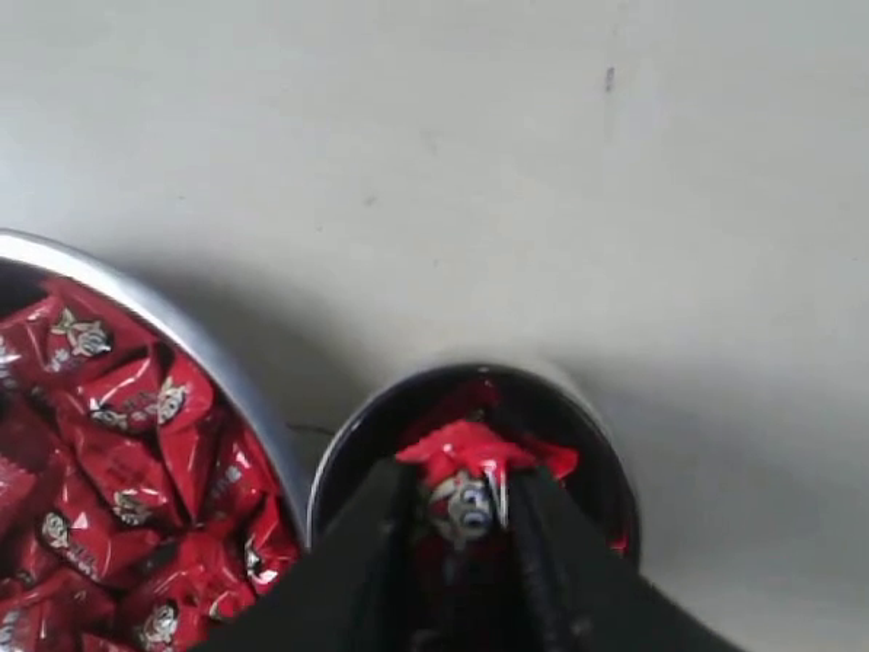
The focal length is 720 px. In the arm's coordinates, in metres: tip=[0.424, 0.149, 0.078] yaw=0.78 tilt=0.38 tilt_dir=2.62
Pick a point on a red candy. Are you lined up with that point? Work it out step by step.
Red candy: pixel (272, 553)
Where the gripper would land: (460, 509)
Error right in the picture ≈ -0.058 m
Error up in the picture ≈ -0.033 m
Picture right, in the arm's axes = (cos(yaw), sin(yaw)) = (cos(0.78), sin(0.78)) = (0.711, 0.703)
Picture up, in the arm's axes = (-sin(yaw), cos(yaw)) = (-0.703, 0.711)
Move = error right * picture right + error up * picture up = -0.058 * (0.711, 0.703) + (-0.033) * (-0.703, 0.711) = (-0.018, -0.064) m
Target = tip + move = (0.424, 0.149) + (-0.018, -0.064) = (0.406, 0.085) m
Length of the move = sqrt((-0.018)^2 + (-0.064)^2) = 0.066 m
Lined up (within 0.02 m)? 0.066 >= 0.02, so no
